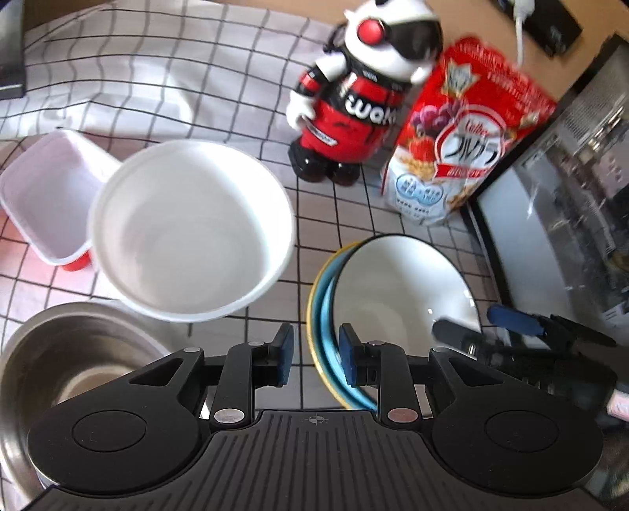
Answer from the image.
Question: Does the gap between the lens and pixel (293, 143) exceed 670 mm? Return a boolean.
Answer: false

Question: Does the gap between the lens and pixel (328, 168) exceed 500 mm? Return a boolean.
Answer: false

Question: Does the gap between the lens and pixel (363, 366) exceed 200 mm? Return a boolean.
Answer: false

Question: Does the gap between the lens and pixel (135, 202) exceed 320 mm? Return a boolean.
Answer: false

Question: Does the gap between the lens and pixel (95, 368) exceed 370 mm? Return a boolean.
Answer: false

Question: Does the gap between the lens and pixel (190, 101) exceed 200 mm? Return a boolean.
Answer: true

Question: Can you tell how far pixel (428, 171) is from the camera, in mm?
Answer: approx. 297 mm

Question: Give me the direct distance from pixel (363, 366) to pixel (328, 168). (Unit: mm)
Answer: approx. 289 mm

